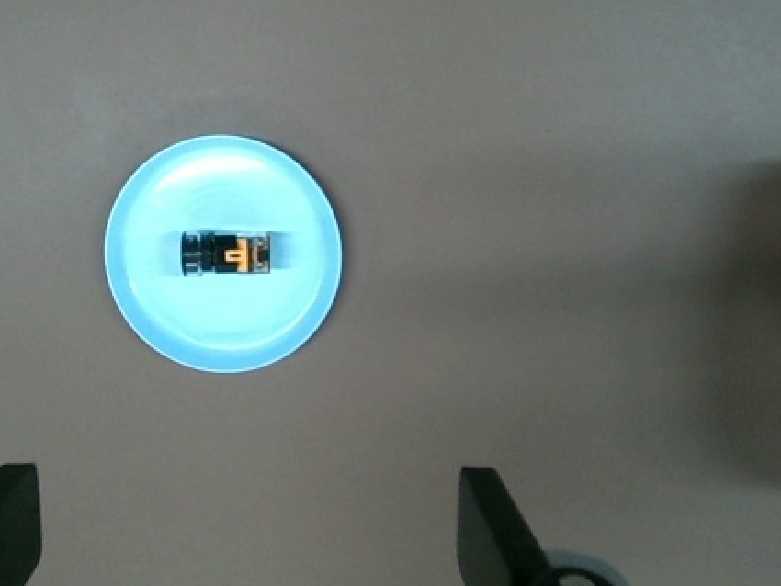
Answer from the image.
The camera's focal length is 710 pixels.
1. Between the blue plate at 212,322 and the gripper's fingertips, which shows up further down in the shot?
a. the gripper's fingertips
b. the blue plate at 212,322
a.
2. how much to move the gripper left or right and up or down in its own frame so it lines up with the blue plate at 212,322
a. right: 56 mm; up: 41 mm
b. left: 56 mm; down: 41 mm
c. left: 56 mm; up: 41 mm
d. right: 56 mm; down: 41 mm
b.
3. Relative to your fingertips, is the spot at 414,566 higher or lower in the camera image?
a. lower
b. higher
a.
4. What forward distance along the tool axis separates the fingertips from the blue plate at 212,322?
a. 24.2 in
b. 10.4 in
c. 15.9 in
c.
